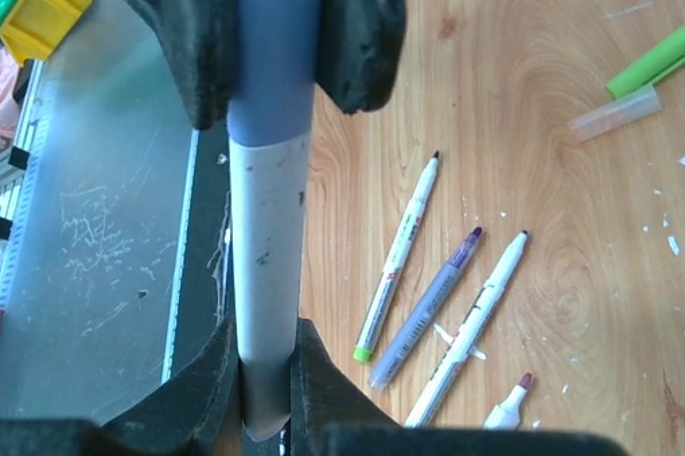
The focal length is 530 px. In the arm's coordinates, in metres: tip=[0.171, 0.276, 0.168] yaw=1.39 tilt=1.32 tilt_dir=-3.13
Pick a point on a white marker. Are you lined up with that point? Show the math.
White marker: pixel (505, 417)
Going straight down, the gripper lands at: (467, 396)
Offset right in the image ≈ 0.020 m
Offset up in the image ≈ -0.013 m
Image right, in the arm's axes = (cos(yaw), sin(yaw)) = (cos(1.39), sin(1.39)) = (0.180, 0.984)
Image up, in the arm's axes = (-sin(yaw), cos(yaw)) = (-0.984, 0.180)
Move = offset right × image right + offset up × image up = 0.020 × (0.180, 0.984) + (-0.013) × (-0.984, 0.180) = (0.016, 0.017) m
New position = tip + move = (0.171, 0.276) + (0.016, 0.017) = (0.187, 0.293) m
Distance to move = √(0.016² + 0.017²) = 0.023 m
Lined up (within 0.02 m)? 0.023 ≥ 0.02, so no
